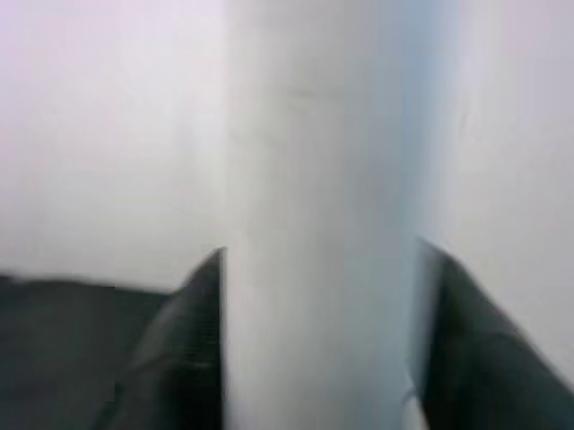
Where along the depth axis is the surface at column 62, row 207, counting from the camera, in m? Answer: Roughly 0.799 metres from the viewpoint.
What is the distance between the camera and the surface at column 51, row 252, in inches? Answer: The camera is 32.3 inches from the surface at column 51, row 252.
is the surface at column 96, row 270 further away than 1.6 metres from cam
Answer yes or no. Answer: No.
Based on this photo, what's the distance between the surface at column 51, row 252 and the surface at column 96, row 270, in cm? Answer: About 11.1 centimetres, straight-line.
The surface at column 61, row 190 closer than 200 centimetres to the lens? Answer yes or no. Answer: Yes.
